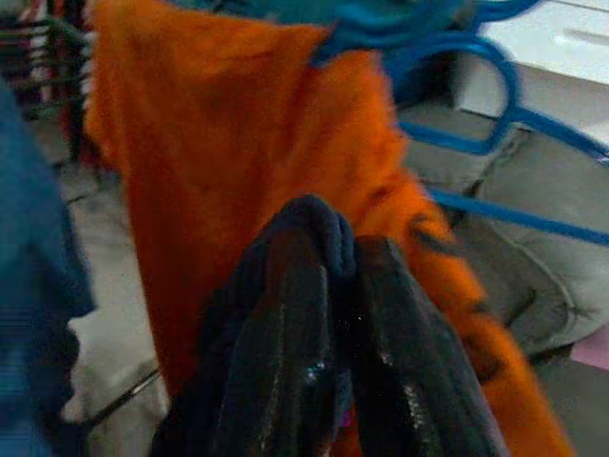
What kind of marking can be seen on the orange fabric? Dark, blurry printed shapes
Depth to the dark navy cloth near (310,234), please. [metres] 0.082 metres.
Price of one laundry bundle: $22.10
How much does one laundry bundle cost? One laundry bundle costs $22.10.
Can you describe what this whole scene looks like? A dark gripper holds a piece of navy cloth in front of a bright orange garment. Blue plastic hanger shapes are at the upper right, with grey cushioned furniture behind them, and another blue fabric item is at the left edge. The picture is rather blurry.
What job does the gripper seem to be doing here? It seems to be handling laundry or clothes around some hangers.
